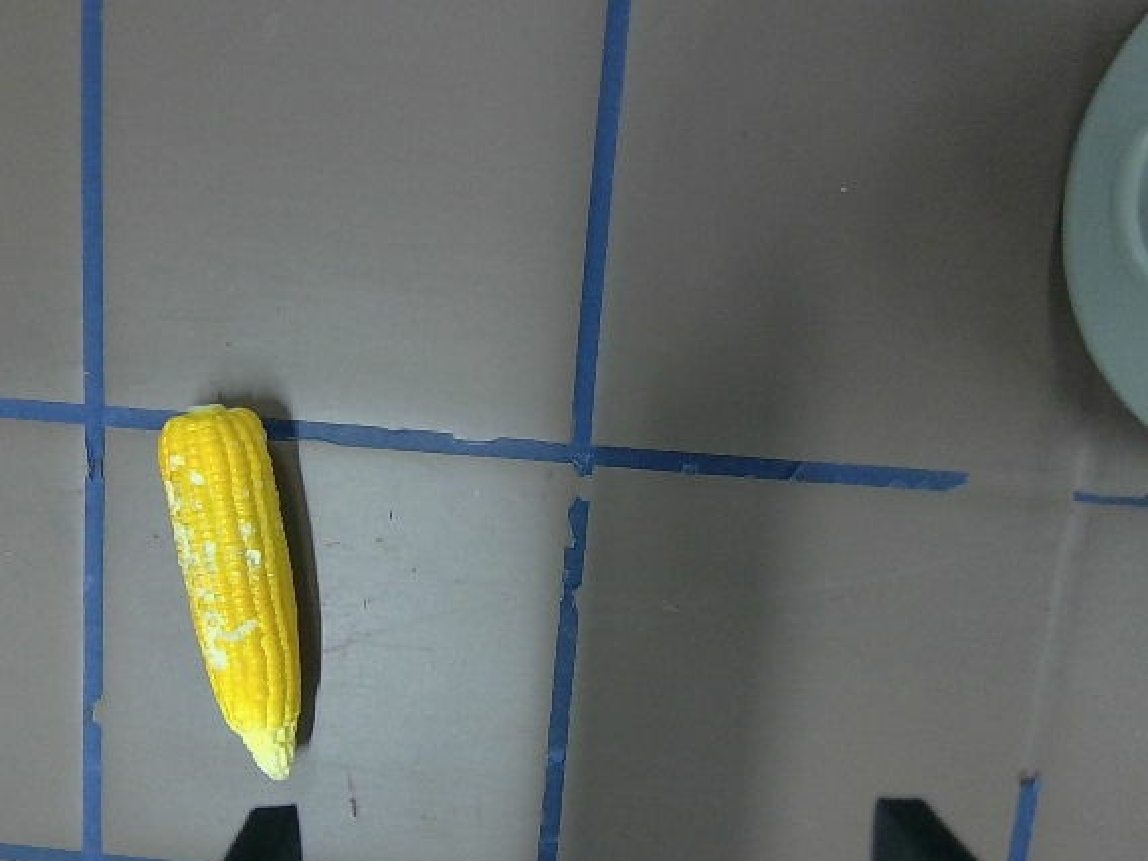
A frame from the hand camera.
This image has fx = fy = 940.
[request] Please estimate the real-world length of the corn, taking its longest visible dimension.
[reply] 18.1 centimeters
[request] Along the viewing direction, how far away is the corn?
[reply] 40.8 centimeters
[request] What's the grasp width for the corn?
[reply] 4.5 centimeters
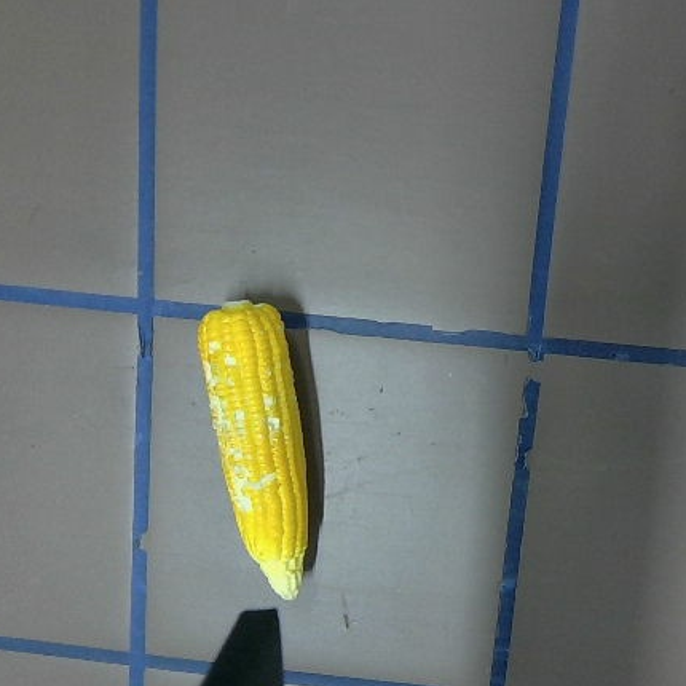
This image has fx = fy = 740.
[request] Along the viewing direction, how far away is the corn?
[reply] 40.2 centimeters
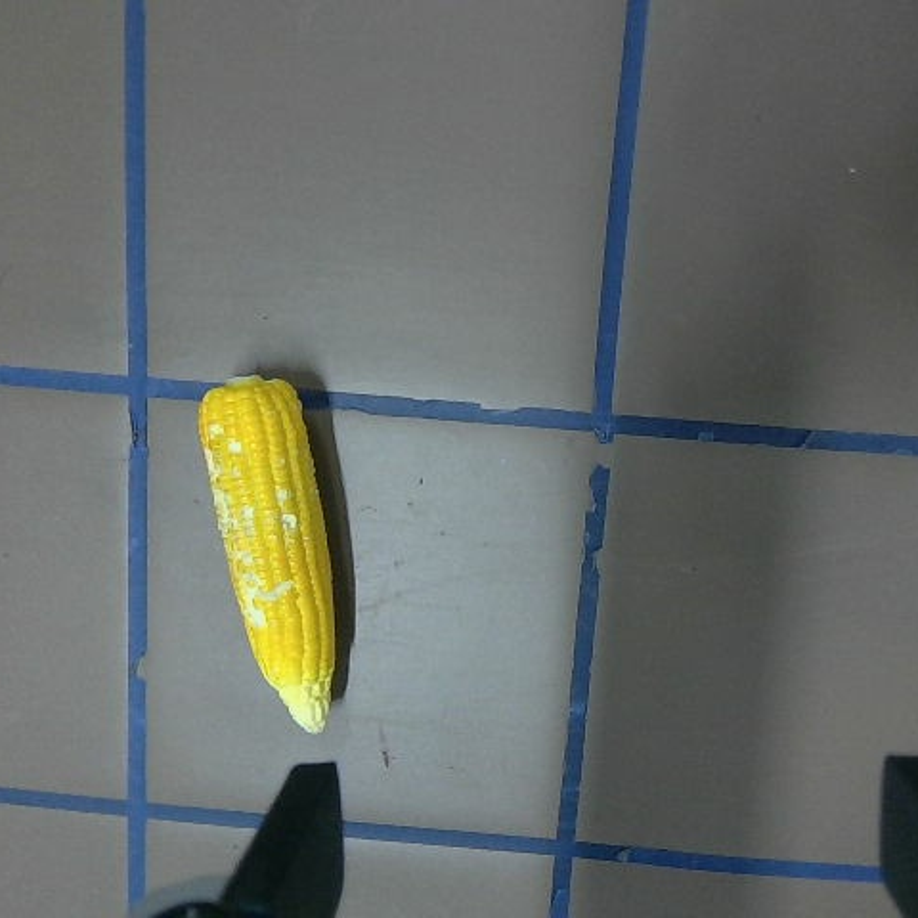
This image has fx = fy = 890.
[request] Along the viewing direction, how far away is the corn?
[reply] 40.4 centimeters
